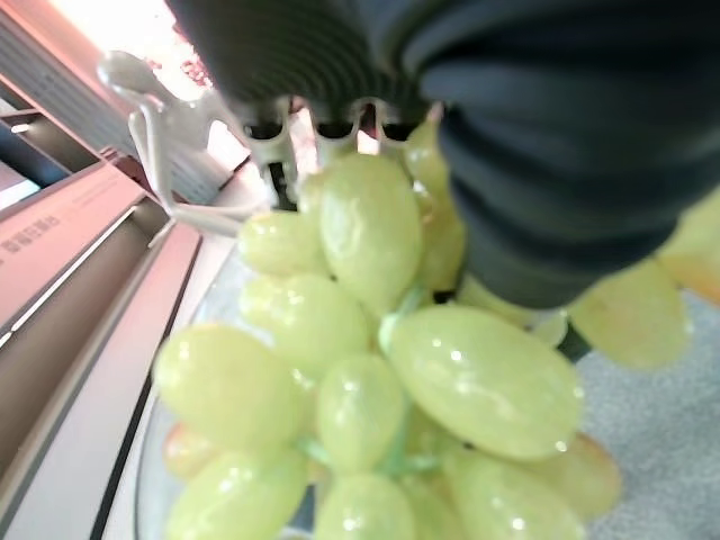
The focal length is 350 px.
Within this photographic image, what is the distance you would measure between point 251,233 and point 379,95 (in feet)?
0.17

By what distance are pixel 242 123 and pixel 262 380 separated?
0.238 ft

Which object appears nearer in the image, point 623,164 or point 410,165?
point 623,164

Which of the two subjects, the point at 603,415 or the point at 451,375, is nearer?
the point at 451,375

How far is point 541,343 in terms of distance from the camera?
7.2 centimetres

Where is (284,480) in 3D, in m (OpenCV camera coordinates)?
(-0.019, 0.043, 0.080)

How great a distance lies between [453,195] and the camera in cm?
6.2

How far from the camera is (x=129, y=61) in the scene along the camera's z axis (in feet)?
0.97

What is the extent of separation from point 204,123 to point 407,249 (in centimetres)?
35.2

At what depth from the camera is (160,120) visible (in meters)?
0.32

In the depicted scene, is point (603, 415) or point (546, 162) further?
point (603, 415)

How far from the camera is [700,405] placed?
1.260ft

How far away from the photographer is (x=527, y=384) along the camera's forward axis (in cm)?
6.7

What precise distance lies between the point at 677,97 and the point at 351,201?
0.06 meters

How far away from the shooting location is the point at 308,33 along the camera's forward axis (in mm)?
59

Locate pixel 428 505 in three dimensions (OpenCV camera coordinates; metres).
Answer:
(0.014, 0.050, 0.082)

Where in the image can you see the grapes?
[383, 371]

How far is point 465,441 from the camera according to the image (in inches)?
3.28
